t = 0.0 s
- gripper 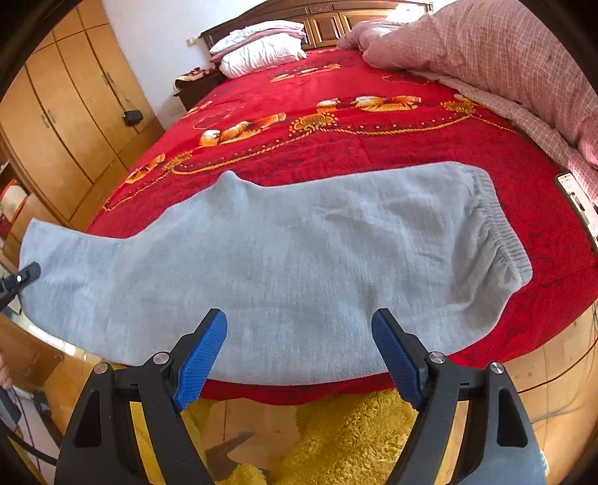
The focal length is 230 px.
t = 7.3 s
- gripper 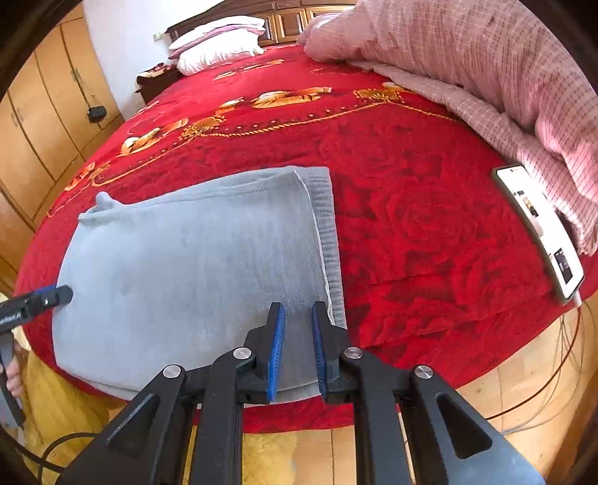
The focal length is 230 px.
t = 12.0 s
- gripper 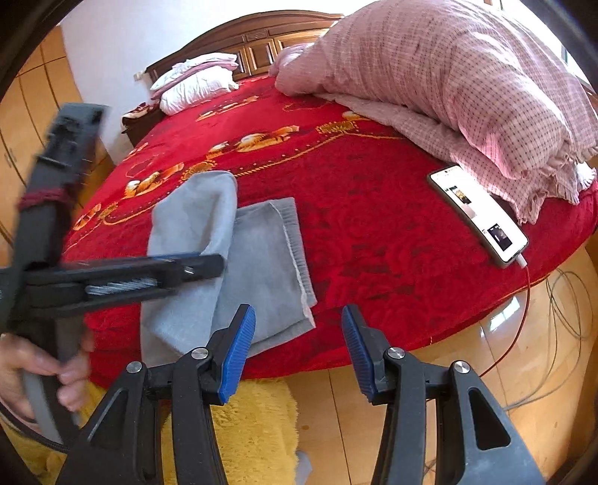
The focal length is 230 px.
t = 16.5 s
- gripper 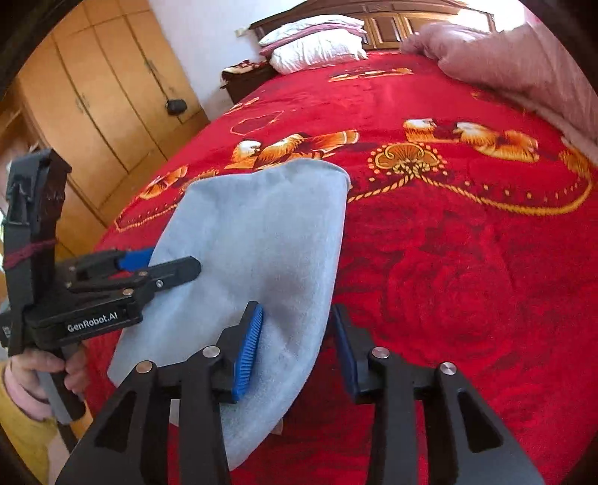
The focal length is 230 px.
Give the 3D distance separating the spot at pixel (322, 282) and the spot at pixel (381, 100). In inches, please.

Going straight from the spot at pixel (322, 282) to the spot at pixel (381, 100) covers 16 inches.

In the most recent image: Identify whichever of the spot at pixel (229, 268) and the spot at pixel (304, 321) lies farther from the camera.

Measured from the camera, the farther of the spot at pixel (229, 268) and the spot at pixel (304, 321) is the spot at pixel (229, 268).

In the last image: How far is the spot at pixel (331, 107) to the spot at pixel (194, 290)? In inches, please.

Taking depth into account, the spot at pixel (331, 107) and the spot at pixel (194, 290) are 16 inches apart.

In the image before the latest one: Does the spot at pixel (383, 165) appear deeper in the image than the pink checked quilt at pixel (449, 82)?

yep

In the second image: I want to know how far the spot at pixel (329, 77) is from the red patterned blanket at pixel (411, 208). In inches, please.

The spot at pixel (329, 77) and the red patterned blanket at pixel (411, 208) sit about 16 inches from each other.

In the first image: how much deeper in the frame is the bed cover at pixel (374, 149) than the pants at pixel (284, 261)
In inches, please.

Relative to the pants at pixel (284, 261), the bed cover at pixel (374, 149) is further back by 3 inches.

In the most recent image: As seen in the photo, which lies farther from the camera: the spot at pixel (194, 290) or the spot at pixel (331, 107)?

Between the spot at pixel (331, 107) and the spot at pixel (194, 290), the one that lies farther from the camera is the spot at pixel (331, 107).

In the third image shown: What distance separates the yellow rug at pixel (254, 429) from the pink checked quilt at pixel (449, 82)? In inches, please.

Measured point to point, the yellow rug at pixel (254, 429) and the pink checked quilt at pixel (449, 82) are 16 inches apart.

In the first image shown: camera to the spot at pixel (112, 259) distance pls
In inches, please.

The spot at pixel (112, 259) appears at a camera distance of 11 inches.

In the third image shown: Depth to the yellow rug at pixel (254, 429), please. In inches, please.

Along the camera's viewing axis, the yellow rug at pixel (254, 429) is 6 inches out.

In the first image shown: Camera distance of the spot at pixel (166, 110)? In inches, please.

The camera's distance to the spot at pixel (166, 110) comes out to 75 inches.

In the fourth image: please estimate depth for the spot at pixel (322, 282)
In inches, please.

Relative to the camera, the spot at pixel (322, 282) sits at a depth of 5 inches.

